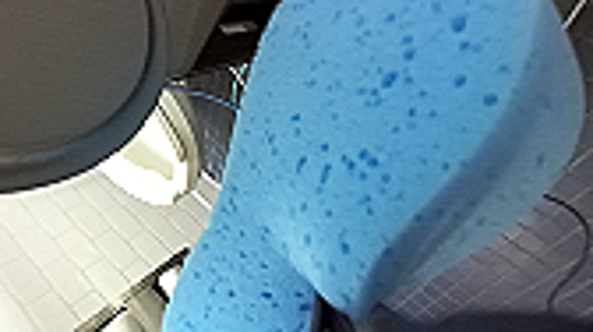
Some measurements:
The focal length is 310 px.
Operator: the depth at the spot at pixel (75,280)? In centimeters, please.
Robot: Approximately 97.0 centimeters
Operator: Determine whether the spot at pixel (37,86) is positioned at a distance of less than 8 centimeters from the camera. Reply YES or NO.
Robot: NO
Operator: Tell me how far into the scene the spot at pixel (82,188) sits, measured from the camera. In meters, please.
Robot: Approximately 1.139 meters
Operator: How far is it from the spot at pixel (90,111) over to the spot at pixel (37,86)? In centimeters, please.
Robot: Approximately 1.7 centimeters
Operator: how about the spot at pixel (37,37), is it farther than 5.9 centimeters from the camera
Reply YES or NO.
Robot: YES
